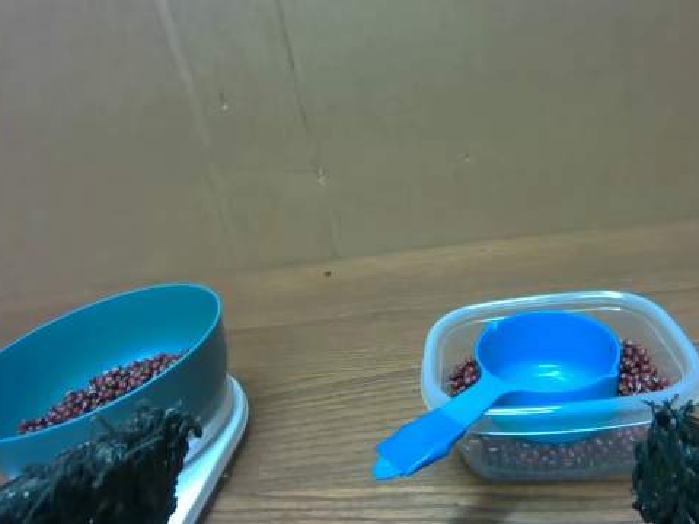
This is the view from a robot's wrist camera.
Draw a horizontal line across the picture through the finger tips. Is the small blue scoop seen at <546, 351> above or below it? Above
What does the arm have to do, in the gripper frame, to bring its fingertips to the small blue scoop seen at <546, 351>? 8.8 cm right, 12.3 cm down, 20.0 cm forward
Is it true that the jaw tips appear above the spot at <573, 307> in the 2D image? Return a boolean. False
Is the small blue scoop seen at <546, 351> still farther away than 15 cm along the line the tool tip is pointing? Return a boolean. True
